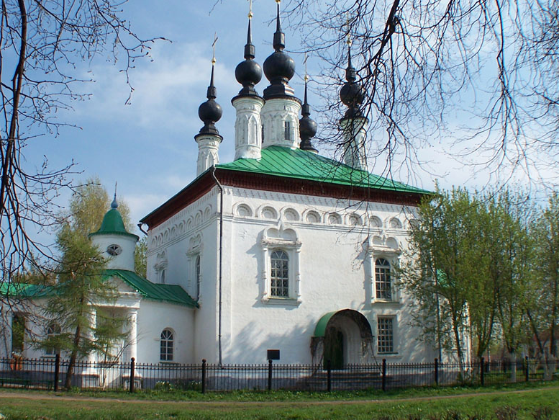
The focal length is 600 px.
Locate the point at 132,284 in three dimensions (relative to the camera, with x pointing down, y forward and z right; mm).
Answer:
(2254, 18220, -4472)

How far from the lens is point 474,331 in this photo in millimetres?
19037

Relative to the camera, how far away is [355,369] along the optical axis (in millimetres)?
17852

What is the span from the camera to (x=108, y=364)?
50.1ft

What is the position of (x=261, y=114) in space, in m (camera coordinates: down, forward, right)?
(-3.74, 23.40, -0.71)

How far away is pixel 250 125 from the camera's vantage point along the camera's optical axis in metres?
21.4

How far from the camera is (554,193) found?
5.82 meters

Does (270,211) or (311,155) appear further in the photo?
(270,211)

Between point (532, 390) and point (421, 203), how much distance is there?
6831 mm

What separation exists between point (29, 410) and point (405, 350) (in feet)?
44.6

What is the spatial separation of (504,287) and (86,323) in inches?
475

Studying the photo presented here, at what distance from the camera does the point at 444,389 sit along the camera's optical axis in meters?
15.7

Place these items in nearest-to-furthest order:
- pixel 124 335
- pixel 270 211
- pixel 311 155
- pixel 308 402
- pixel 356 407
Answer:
1. pixel 311 155
2. pixel 356 407
3. pixel 308 402
4. pixel 124 335
5. pixel 270 211

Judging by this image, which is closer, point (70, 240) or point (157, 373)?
point (70, 240)

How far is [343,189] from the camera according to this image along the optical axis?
61.5 feet

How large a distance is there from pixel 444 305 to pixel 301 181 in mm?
5902

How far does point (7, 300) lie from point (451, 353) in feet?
58.8

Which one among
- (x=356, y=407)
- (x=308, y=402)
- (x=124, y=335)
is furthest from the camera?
(x=124, y=335)

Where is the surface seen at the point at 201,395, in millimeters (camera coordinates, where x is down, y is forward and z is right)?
(4469, 14502, -1892)

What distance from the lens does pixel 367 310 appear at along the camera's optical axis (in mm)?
19727

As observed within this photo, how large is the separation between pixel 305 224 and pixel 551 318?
392 inches

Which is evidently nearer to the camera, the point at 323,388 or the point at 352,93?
the point at 352,93

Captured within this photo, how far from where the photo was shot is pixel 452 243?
1852 centimetres
